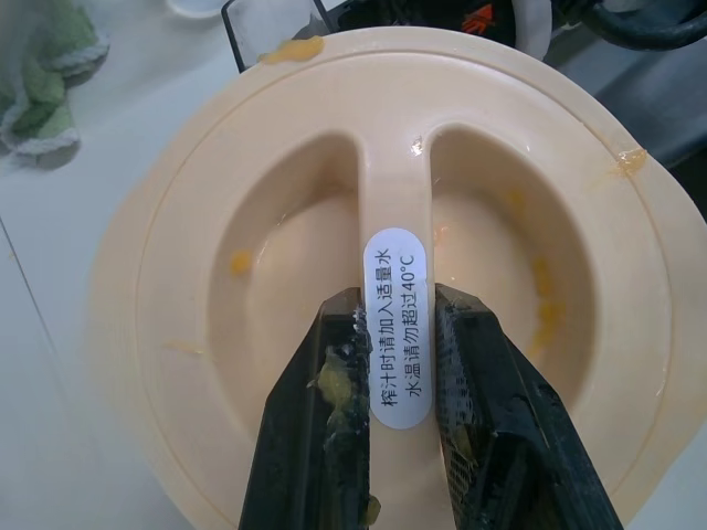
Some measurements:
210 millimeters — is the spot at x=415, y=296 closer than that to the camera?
Yes.

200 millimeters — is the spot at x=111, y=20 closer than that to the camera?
No.

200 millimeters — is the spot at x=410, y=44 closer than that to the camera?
Yes.

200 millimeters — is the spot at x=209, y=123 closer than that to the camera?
Yes.

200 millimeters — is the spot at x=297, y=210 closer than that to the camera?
Yes.

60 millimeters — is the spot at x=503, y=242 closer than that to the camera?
No.

